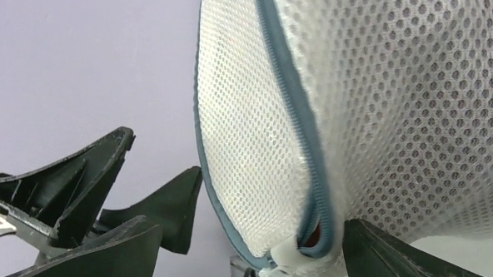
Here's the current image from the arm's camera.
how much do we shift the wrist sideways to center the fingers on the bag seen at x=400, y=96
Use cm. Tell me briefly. My estimate is 5.0 centimeters to the right.
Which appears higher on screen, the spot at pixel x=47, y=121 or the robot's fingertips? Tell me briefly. The spot at pixel x=47, y=121 is higher in the camera image.
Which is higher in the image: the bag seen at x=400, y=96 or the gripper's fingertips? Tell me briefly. In the image, the bag seen at x=400, y=96 appears higher than the gripper's fingertips.
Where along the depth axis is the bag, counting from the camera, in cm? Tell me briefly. It's about 11.7 centimeters away.
